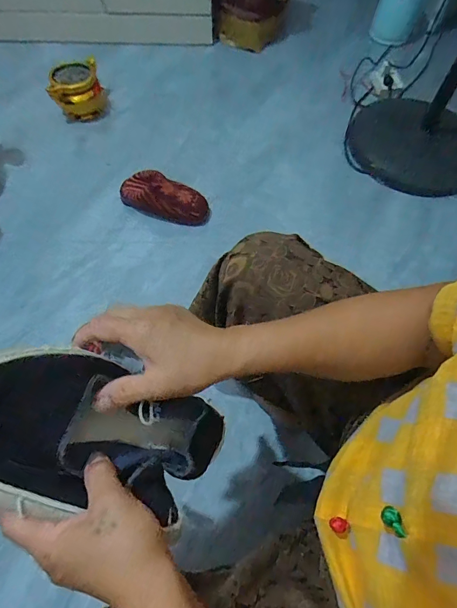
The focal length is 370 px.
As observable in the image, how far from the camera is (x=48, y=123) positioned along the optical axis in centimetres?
122.0

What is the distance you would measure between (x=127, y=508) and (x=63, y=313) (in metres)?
0.712

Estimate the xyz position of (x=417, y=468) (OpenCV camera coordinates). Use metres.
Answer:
(0.126, 0.110, 0.245)

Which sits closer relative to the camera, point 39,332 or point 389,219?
point 39,332

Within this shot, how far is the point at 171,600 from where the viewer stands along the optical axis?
0.761ft

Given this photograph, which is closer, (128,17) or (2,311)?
(2,311)

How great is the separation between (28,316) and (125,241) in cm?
29.5

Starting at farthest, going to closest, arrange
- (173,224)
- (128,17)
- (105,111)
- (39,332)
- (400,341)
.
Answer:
1. (128,17)
2. (105,111)
3. (173,224)
4. (39,332)
5. (400,341)

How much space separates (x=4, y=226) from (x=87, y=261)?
0.927 feet

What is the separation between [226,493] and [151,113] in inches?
48.60

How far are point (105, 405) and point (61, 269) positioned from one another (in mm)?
746

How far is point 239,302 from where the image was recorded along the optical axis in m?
0.387

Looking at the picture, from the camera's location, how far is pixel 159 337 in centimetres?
29.5

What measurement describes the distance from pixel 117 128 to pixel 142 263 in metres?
0.633

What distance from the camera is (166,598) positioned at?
232mm

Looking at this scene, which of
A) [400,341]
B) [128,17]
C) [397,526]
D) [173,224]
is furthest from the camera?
[128,17]

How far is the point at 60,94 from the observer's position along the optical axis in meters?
1.122

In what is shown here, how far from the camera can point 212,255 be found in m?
0.939

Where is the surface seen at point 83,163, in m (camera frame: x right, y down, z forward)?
(-0.462, -0.447, 1.168)

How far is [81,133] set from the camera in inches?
48.13

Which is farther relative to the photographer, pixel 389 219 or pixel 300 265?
pixel 389 219

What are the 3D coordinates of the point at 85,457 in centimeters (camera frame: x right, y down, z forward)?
(-11.7, 12.6, 30.1)

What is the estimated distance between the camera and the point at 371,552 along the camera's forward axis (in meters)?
0.267
